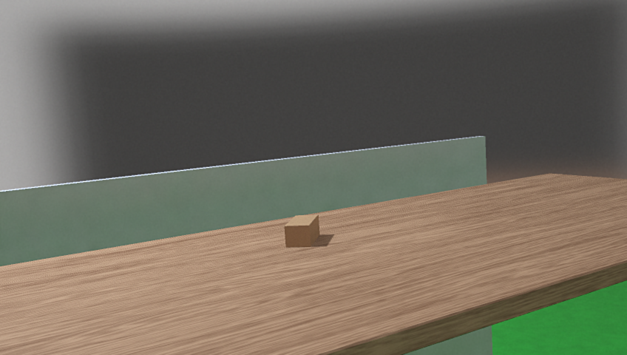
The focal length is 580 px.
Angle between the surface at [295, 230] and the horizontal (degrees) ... 90
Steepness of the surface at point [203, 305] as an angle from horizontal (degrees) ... 0
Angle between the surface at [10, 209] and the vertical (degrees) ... 0
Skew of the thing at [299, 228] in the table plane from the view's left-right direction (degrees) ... 80
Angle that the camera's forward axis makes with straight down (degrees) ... 83
